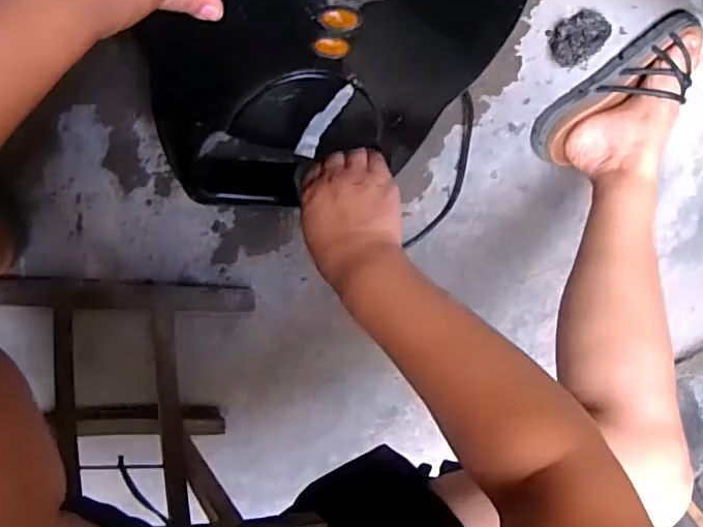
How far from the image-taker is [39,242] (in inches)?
22.61

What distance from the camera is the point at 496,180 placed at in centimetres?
72.1

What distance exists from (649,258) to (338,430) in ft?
1.797

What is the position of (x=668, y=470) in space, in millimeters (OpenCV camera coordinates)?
(252, 171, 450)

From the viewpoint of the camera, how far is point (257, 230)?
66.2 centimetres

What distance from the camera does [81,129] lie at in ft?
1.726

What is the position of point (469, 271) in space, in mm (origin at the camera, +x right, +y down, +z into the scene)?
(152, 11, 814)

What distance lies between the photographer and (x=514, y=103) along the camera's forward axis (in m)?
0.659

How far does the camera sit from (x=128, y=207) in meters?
0.596

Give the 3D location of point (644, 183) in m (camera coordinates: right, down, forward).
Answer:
(0.303, -0.082, 0.608)

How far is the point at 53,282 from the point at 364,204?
0.356 metres

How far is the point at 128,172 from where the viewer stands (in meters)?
0.572

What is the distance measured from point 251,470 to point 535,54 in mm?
716

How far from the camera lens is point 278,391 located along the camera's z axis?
2.793 ft

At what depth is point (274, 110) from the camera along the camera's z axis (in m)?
0.454
